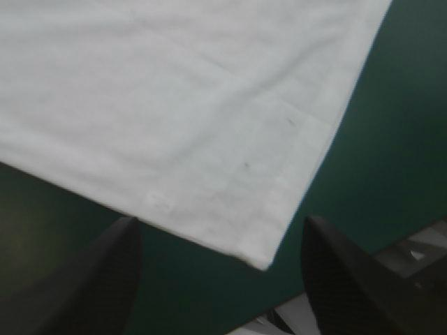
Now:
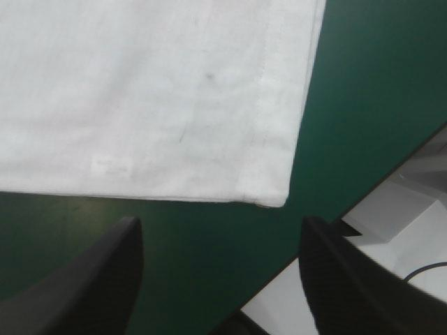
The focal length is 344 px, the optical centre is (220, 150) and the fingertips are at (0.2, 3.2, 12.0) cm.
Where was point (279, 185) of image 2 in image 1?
[266, 253]
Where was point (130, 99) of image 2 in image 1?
[190, 162]
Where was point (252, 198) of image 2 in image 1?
[246, 257]
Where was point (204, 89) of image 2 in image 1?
[240, 172]
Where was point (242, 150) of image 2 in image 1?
[250, 220]
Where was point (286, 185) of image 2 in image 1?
[271, 255]
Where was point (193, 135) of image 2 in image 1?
[221, 199]
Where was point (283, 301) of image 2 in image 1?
out of view
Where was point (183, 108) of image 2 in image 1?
[222, 179]
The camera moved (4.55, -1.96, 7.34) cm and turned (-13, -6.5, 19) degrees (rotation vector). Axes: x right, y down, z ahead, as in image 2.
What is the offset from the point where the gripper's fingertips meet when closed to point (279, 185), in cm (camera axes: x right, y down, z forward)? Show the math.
In image 1: (266, 253)
Lens distortion: small
Corrected for the turn = (266, 253) rotated by (13, 6.5, -19) degrees = (322, 148)
Disparity in x = 322 - 279 = 43 px
Pixels from centre = 322 - 220 = 102 px
Depth = (focal length * move right - pixels from centre * move ahead) / disparity = (344 * 4.55 - 102 * 7.34) / 43 = (1565.2 - 748.68) / 43 = 816.52 / 43 = 19.0 cm
Right of the camera = (x - centre x) * depth / focal length = (279 - 220) * 19.0 / 344 = 3.3 cm
Down from the camera = (y - centre y) * depth / focal length = (185 - 150) * 19.0 / 344 = 1.9 cm
From the fingertips = (right, down, depth) - fingertips = (3.3, 1.9, 19.0) - (0.2, 3.2, 12.0) = (3.1, -1.3, 7.0) cm
Between the fingers? no
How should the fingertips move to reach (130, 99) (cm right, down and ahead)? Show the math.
In image 1: (190, 162)
Lens distortion: small
Corrected for the turn = (190, 162) rotated by (13, 6.5, -19) degrees = (221, 87)
Disparity in x = 221 - 130 = 91 px
Pixels from centre = 221 - 220 = 1 px
Depth = (focal length * move right - pixels from centre * move ahead) / disparity = (344 * 4.55 - 1 * 7.34) / 91 = (1565.2 - 7.34) / 91 = 1557.86 / 91 = 17.1 cm
Right of the camera = (x - centre x) * depth / focal length = (130 - 220) * 17.1 / 344 = -4.5 cm
Down from the camera = (y - centre y) * depth / focal length = (99 - 150) * 17.1 / 344 = -2.5 cm
From the fingertips = (right, down, depth) - fingertips = (-4.5, -2.5, 17.1) - (0.2, 3.2, 12.0) = (-4.7, -5.7, 5.1) cm
Between the fingers? no
